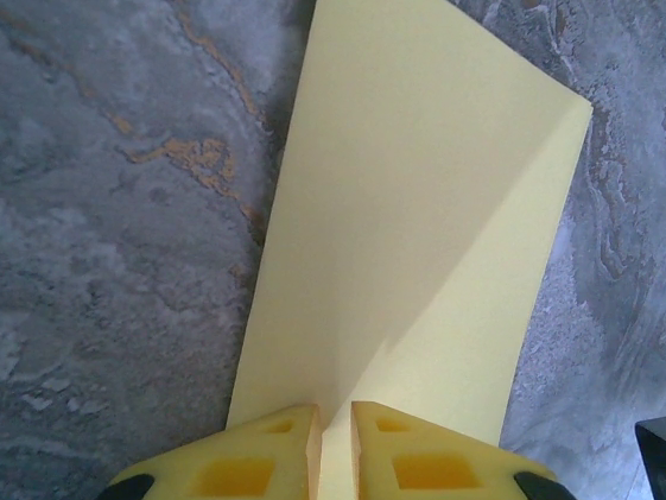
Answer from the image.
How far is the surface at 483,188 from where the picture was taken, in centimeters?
approximately 10.7 centimeters
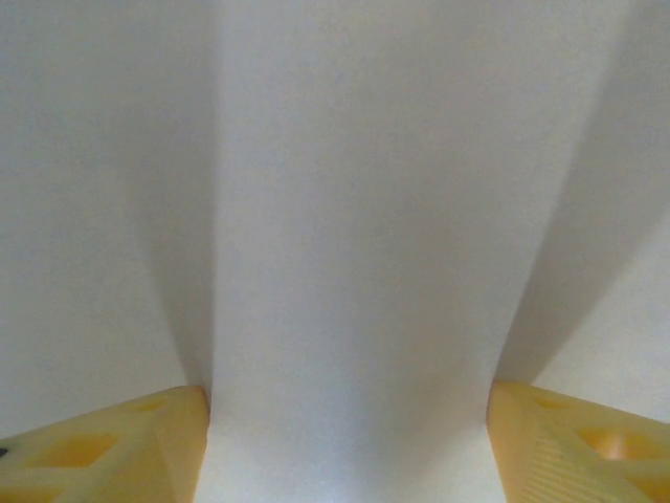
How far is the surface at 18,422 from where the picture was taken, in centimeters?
approximately 9.6 centimeters
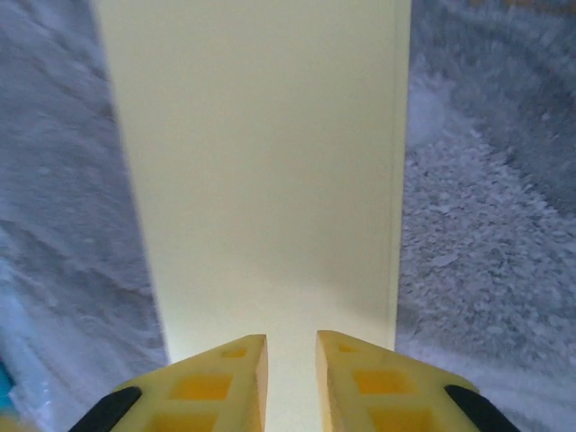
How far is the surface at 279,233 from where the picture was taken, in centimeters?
approximately 10.9 centimeters
